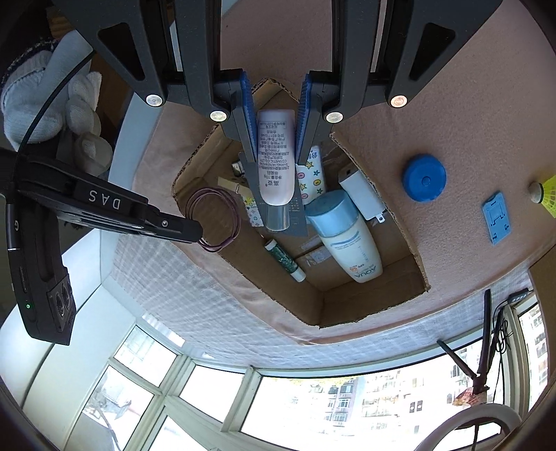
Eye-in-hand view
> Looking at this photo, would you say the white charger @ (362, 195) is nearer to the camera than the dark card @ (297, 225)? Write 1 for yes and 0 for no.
1
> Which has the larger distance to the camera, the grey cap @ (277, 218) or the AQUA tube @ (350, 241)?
The AQUA tube.
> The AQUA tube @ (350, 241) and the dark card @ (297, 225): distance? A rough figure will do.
55 mm
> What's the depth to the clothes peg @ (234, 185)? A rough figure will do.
Approximately 219 mm.
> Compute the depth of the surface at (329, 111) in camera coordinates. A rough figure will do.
About 75 mm from the camera.
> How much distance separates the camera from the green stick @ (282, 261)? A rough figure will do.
Approximately 273 mm.
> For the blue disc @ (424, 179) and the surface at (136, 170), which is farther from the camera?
Probably the surface at (136, 170).
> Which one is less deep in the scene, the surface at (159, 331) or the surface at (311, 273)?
Going with the surface at (311, 273).
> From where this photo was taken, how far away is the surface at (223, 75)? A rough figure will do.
Around 66 mm.
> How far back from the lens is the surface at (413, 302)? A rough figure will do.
About 279 mm from the camera.
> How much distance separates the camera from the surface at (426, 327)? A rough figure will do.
Estimated at 311 mm.
